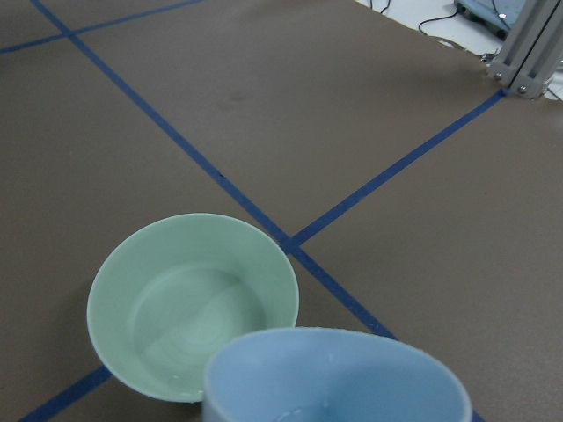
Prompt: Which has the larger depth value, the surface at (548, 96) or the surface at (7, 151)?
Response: the surface at (548, 96)

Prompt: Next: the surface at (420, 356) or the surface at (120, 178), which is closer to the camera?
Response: the surface at (420, 356)

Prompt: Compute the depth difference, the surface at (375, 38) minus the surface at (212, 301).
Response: 0.281 metres

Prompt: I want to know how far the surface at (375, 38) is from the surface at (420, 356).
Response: 0.491 metres

